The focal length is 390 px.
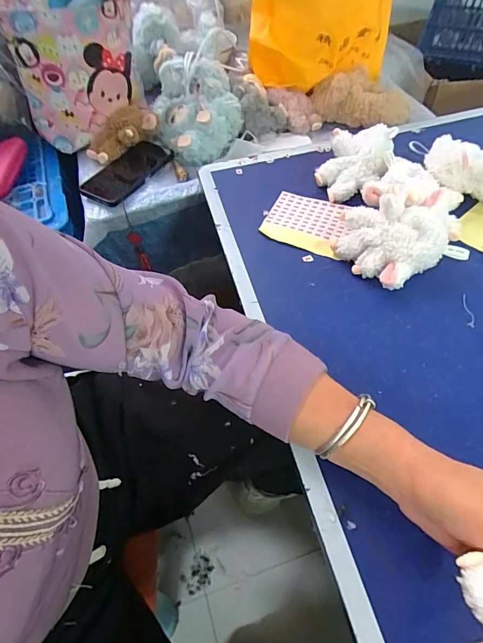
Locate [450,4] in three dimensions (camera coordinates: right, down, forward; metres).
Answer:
(0.660, -1.005, 1.222)

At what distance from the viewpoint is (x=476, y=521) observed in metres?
0.23

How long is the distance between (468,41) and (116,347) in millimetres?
1574

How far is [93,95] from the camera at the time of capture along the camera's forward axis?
0.62 meters

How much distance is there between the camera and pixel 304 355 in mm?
364

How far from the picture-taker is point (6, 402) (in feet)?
0.82

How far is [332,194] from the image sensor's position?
0.55 m

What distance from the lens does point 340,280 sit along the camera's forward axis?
18.83 inches

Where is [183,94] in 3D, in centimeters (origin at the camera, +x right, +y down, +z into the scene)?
(-10.1, -39.8, 67.7)

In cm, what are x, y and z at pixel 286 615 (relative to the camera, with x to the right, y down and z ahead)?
(8.4, 54.9, 72.1)

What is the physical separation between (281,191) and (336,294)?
200 millimetres

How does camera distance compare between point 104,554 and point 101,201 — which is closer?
point 104,554

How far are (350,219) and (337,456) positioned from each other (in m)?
0.29

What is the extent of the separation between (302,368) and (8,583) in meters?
0.27

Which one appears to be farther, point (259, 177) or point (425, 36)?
point (425, 36)

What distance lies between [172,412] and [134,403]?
51 mm

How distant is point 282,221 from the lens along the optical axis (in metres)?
0.54

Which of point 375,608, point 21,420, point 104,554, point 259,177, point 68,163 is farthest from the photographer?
point 68,163

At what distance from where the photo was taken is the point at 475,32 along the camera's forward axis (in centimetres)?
124.4

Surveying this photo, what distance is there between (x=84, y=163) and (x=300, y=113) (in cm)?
38.9

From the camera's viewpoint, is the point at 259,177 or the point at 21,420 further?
the point at 259,177

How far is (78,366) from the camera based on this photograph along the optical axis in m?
0.31

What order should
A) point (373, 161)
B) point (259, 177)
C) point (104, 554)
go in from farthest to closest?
point (259, 177)
point (373, 161)
point (104, 554)
